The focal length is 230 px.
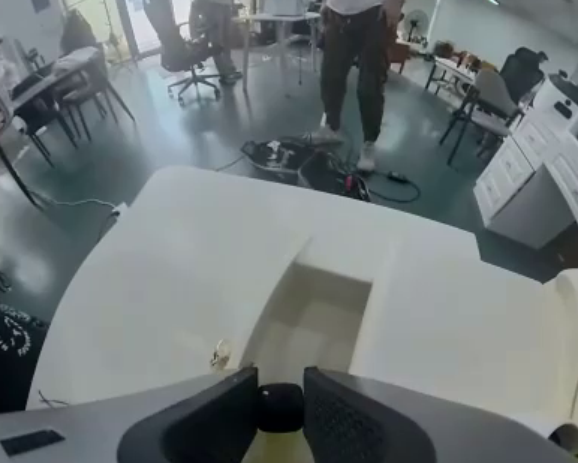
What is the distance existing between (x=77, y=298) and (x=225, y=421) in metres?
0.249

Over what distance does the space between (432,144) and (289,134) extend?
105.8 centimetres

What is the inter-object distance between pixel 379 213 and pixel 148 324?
270 mm

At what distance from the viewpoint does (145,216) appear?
255mm

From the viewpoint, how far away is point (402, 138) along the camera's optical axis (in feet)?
4.961

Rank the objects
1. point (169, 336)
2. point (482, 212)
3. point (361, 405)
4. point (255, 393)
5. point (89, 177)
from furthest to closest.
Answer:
point (89, 177)
point (482, 212)
point (169, 336)
point (255, 393)
point (361, 405)

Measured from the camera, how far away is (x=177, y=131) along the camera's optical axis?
1700 millimetres

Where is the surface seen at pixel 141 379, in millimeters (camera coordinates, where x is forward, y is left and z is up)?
(150, 128, -125)

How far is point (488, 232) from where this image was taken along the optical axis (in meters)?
1.033

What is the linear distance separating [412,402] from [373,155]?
1.465 meters

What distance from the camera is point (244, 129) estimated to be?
1657 mm

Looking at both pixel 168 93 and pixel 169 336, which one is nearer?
pixel 169 336

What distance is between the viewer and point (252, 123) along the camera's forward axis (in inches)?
66.93

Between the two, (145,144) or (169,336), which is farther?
(145,144)

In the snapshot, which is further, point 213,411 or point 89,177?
point 89,177

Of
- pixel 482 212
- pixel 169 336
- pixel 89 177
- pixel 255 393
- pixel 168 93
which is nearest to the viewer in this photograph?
pixel 255 393

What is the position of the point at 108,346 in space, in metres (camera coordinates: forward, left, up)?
(0.166, 0.175, -0.107)

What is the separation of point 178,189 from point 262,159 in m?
1.144

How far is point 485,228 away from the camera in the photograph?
1052mm

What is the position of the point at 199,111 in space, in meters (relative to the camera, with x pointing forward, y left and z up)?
(1.865, 0.792, 1.090)

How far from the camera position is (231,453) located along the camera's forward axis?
0.069m

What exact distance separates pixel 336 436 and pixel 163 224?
0.856ft

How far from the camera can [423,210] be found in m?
1.108
